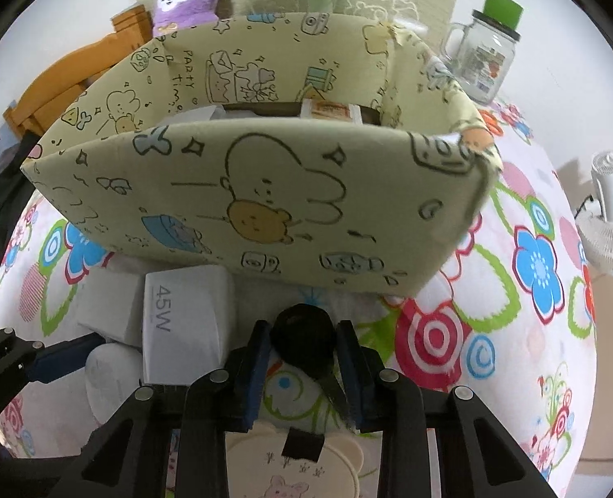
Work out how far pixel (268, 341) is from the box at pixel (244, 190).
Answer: About 0.074 meters
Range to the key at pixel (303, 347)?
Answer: About 0.113 meters
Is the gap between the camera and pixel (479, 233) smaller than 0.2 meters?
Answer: Yes
